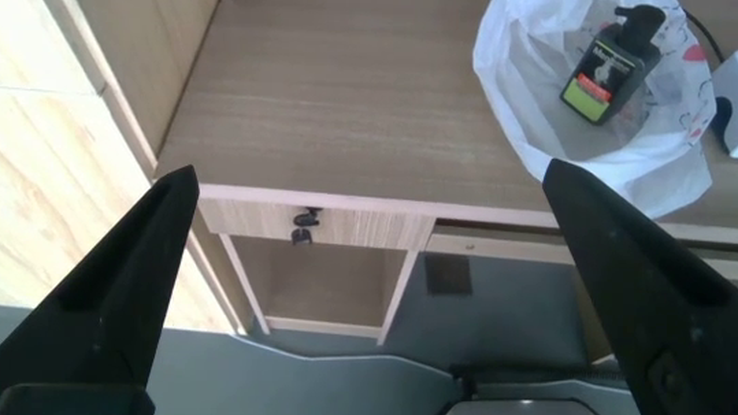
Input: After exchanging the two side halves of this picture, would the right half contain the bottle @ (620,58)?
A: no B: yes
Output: A
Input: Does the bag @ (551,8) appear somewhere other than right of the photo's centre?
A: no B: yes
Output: A
